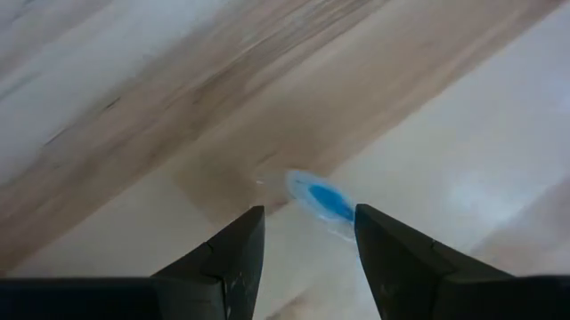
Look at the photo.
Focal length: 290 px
How far away does the surface at x=255, y=198 sit from the point where this was shot?
Options: 3.0 inches | 7.3 inches | 4.7 inches
4.7 inches
I need to know: is the surface at x=281, y=277 over 8.1 inches from the camera?
Options: No | Yes
No
depth of the surface at x=296, y=35
Options: 11.9 inches | 6.9 inches | 4.1 inches | 2.4 inches
4.1 inches
In terms of distance to the camera, which is greater: the surface at x=84, y=32 or the surface at x=158, y=211?
Options: the surface at x=84, y=32 | the surface at x=158, y=211
the surface at x=158, y=211
How distant is the surface at x=337, y=68 from the surface at x=183, y=158?
Options: 4.9 inches | 8.9 inches | 2.7 inches
2.7 inches
How much distance separates the camera from the surface at x=337, y=68?
Options: 2.1 inches | 4.3 inches | 8.8 inches | 1.1 inches
4.3 inches
